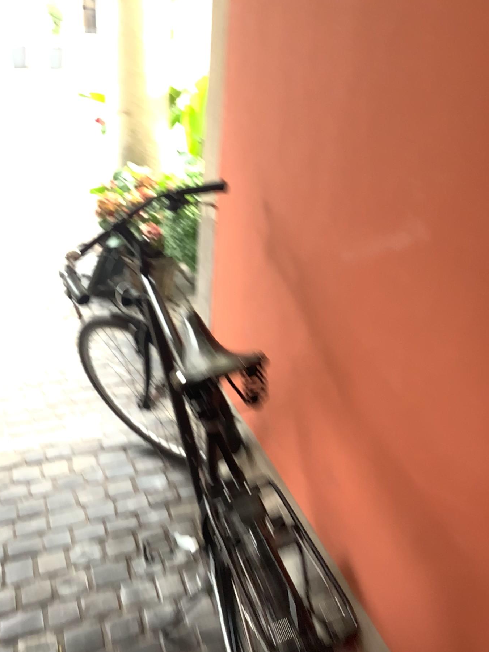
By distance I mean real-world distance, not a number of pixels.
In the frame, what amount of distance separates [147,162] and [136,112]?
0.97ft

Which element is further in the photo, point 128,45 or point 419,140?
point 128,45

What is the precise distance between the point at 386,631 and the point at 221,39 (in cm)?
172

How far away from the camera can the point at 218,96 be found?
1.90 meters

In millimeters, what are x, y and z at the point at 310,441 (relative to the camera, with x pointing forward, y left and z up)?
(1528, -174, -303)

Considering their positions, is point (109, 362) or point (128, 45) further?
point (128, 45)

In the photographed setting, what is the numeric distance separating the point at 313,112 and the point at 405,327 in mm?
558

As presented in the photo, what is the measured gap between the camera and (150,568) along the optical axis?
1786mm

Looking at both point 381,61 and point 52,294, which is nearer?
point 381,61

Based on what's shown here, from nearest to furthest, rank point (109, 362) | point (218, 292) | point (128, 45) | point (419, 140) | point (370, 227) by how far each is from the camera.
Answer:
point (419, 140) < point (370, 227) < point (218, 292) < point (109, 362) < point (128, 45)

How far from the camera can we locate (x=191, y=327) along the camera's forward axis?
992 millimetres

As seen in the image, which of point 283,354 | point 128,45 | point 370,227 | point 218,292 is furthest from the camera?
point 128,45

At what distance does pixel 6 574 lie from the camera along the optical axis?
5.72ft

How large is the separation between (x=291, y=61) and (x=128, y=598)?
152 cm

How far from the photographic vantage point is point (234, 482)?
111cm

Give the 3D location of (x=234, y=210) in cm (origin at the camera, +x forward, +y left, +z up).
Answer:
(184, 3, 36)

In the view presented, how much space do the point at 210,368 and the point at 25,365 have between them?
2.15 meters

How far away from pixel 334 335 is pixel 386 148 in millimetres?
448

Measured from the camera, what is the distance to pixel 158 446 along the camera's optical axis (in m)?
2.28

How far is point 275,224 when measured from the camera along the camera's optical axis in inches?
62.3

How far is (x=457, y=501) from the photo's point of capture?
98 cm

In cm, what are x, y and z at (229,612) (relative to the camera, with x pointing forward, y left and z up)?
(157, 4, -77)

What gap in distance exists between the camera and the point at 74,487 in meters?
2.10
